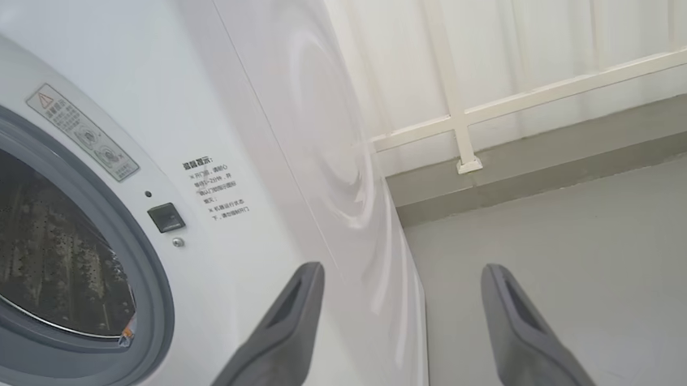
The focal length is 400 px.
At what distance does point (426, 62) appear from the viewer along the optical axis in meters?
1.184

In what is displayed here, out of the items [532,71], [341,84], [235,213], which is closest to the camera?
[235,213]

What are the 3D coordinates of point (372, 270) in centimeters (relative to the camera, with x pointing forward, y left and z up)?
(49.0, -3.4, -9.7)

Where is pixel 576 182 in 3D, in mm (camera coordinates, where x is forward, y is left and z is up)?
(1060, -650, 34)

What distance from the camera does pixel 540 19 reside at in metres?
1.090

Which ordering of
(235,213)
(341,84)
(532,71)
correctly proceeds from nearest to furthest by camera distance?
(235,213)
(341,84)
(532,71)

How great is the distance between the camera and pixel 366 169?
2.052 feet

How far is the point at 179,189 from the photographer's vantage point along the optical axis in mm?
301

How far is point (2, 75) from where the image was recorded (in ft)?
1.011

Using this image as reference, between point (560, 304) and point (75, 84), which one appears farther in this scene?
point (560, 304)

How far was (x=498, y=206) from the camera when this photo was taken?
43.55 inches

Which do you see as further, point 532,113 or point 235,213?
point 532,113

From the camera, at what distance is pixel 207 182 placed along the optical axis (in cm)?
29.6

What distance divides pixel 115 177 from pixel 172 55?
121mm

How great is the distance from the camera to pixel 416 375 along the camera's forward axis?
0.557 metres

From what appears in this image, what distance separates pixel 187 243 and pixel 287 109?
0.145m

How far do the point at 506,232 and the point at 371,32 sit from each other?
26.45 inches

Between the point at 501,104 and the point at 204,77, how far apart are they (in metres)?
1.051

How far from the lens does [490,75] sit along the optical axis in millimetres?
1168

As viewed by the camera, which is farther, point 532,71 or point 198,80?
point 532,71

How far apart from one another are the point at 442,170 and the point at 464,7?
0.463m

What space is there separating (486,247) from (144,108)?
33.23 inches

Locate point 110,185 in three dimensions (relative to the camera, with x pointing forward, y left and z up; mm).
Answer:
(333, 182, 5)
